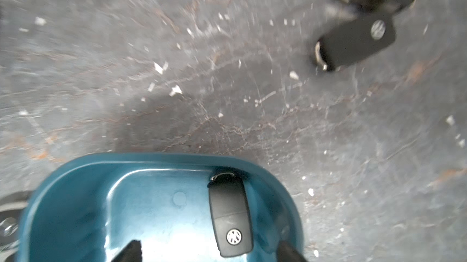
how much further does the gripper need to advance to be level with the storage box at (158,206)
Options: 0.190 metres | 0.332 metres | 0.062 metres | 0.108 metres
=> 0.062 metres
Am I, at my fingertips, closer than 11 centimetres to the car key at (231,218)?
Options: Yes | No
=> Yes
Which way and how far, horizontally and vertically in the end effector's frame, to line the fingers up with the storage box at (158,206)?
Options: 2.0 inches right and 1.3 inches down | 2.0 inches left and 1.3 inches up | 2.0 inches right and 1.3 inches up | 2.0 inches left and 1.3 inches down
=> 2.0 inches left and 1.3 inches down
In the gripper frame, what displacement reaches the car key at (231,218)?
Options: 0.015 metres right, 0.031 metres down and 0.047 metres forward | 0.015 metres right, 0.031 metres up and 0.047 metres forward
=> 0.015 metres right, 0.031 metres down and 0.047 metres forward
